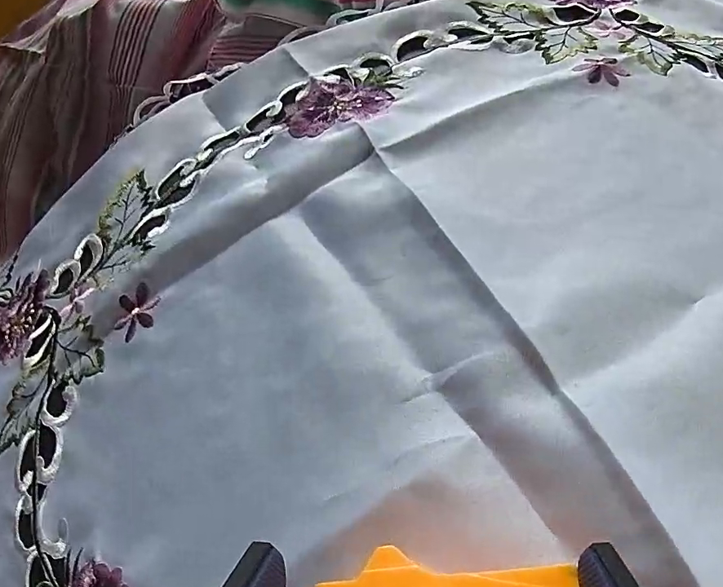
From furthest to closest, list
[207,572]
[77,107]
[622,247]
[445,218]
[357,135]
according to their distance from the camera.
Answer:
[77,107] → [357,135] → [445,218] → [622,247] → [207,572]

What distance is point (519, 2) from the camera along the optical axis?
0.976ft

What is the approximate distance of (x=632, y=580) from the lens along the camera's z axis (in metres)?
0.077

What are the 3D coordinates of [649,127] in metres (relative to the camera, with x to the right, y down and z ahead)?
(0.128, -0.086, 0.199)

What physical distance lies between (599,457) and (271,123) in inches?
9.71

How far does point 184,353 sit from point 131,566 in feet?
0.293

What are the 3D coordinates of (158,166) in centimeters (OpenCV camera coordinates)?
(-13.0, -8.7, 29.9)

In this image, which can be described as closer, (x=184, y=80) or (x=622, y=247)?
(x=622, y=247)

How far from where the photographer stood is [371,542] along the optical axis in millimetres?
134

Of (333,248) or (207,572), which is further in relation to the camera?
(333,248)

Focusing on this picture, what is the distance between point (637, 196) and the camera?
177 mm

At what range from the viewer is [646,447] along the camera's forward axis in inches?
4.78

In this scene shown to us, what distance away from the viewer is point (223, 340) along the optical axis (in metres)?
0.199

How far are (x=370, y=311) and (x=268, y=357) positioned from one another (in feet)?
0.137

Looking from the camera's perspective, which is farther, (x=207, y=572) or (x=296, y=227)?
(x=296, y=227)

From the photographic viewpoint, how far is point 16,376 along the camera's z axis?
0.241 metres

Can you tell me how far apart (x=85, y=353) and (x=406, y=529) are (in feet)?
0.613

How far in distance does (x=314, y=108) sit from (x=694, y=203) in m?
0.201

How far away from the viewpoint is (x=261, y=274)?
0.213m

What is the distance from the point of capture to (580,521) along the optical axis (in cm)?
11.7

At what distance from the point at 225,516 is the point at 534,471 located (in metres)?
0.103

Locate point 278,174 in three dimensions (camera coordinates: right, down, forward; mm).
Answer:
(-42, -61, 247)

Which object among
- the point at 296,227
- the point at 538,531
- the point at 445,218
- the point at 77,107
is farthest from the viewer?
the point at 77,107
